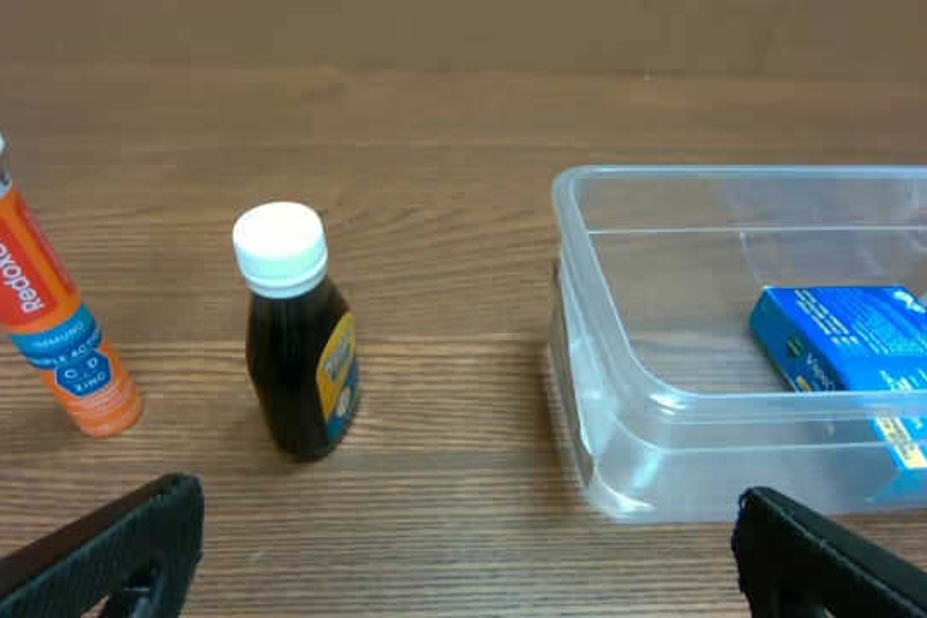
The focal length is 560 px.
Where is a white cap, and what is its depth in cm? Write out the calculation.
Pixel: (277, 230)
Edge pixels: (236, 258), (324, 242)
Span in the image = √((324 - 236)² + (258 - 242)²) = 89 px
Actual span ≈ 2.8 cm
Depth = focal length · actual span / span in the image = 560 · 2.8 / 89 = 17.6 cm
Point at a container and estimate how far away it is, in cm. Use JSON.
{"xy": [692, 426], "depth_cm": 17.7}
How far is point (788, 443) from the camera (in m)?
0.193
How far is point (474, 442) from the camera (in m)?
0.259
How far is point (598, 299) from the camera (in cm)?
18.6
